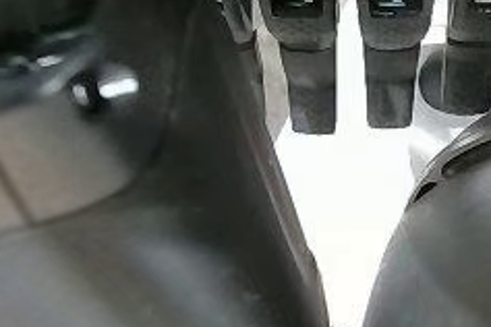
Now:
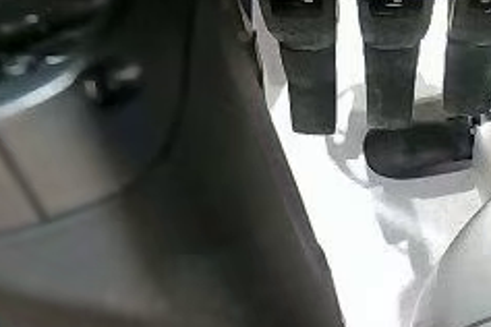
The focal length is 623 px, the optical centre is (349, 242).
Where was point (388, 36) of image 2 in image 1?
on the gripper
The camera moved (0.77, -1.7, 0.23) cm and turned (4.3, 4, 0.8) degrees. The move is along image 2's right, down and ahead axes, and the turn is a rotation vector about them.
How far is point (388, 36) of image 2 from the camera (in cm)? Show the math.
In image 1: it moves with the camera, so can't triangulate
Depth by eye ≈ 15.2 cm
